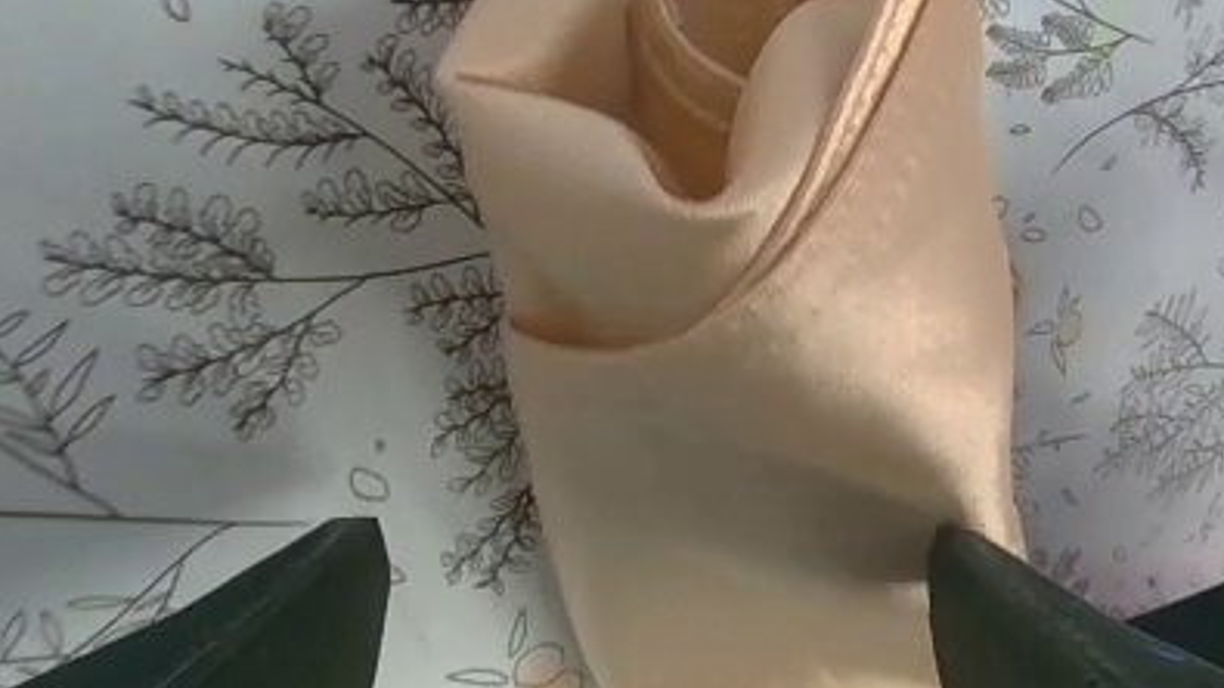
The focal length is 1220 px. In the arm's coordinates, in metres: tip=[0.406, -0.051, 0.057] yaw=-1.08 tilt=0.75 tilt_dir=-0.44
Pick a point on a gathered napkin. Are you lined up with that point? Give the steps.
Gathered napkin: pixel (711, 82)
Spot straight below the gripper: (607, 518)
Offset right in the image ≈ 0.017 m
Offset up in the image ≈ 0.053 m
Image right, in the arm's axes = (cos(yaw), sin(yaw)) = (cos(-1.08), sin(-1.08)) = (0.471, -0.882)
Image up, in the arm's axes = (-sin(yaw), cos(yaw)) = (0.882, 0.471)
Move = offset right × image right + offset up × image up = 0.017 × (0.471, -0.882) + 0.053 × (0.882, 0.471) = (0.055, 0.010) m
Target = tip + move = (0.406, -0.051) + (0.055, 0.010) = (0.461, -0.041) m
Distance to move = √(0.055² + 0.010²) = 0.056 m
Lined up (within 0.02 m)? 0.056 ≥ 0.02, so no
